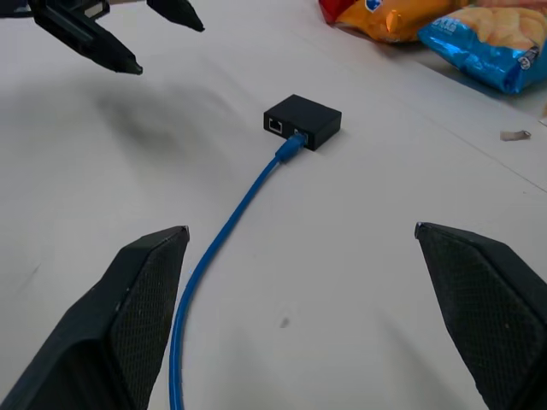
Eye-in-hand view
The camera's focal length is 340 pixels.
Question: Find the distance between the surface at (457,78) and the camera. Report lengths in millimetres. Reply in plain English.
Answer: The range from the camera to the surface at (457,78) is 401 mm.

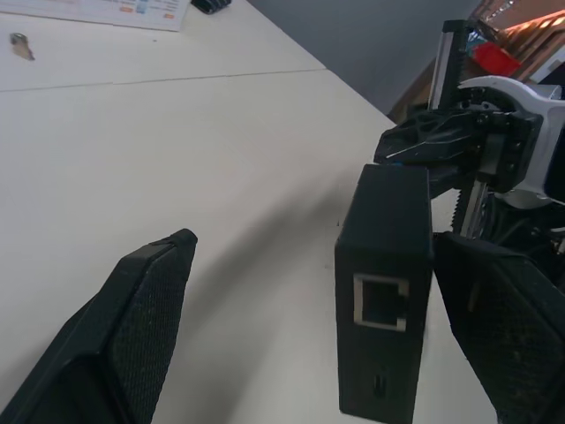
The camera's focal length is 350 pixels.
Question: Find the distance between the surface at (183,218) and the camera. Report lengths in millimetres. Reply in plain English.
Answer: The range from the camera to the surface at (183,218) is 225 mm.

